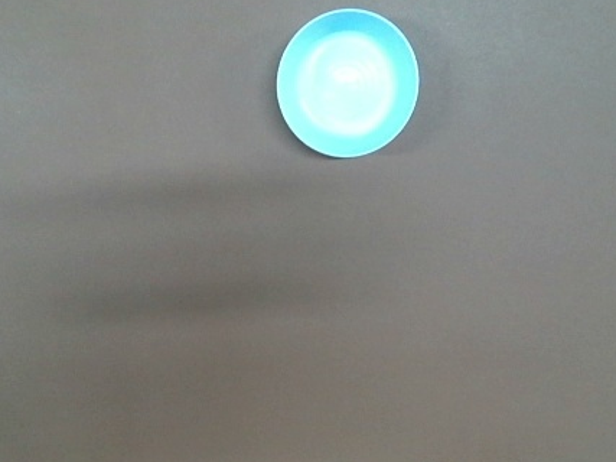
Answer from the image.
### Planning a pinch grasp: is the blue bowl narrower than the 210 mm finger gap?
yep

